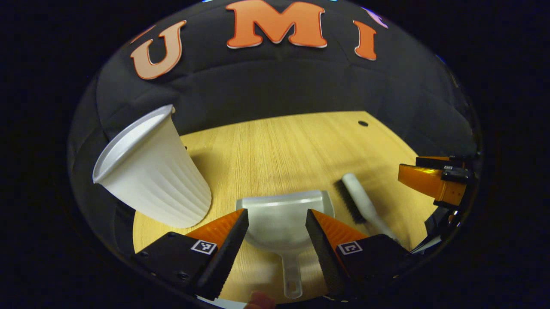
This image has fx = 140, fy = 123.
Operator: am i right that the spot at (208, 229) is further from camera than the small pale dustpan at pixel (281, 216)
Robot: No
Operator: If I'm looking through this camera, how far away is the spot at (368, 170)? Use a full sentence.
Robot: The distance from the camera to the spot at (368, 170) is 26.0 cm.
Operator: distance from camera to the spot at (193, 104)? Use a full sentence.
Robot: From the lens, the spot at (193, 104) is about 34.3 cm away.
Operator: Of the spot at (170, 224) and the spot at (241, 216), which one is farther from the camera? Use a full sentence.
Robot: Of the two, the spot at (241, 216) and the spot at (170, 224), the farther is the spot at (170, 224).
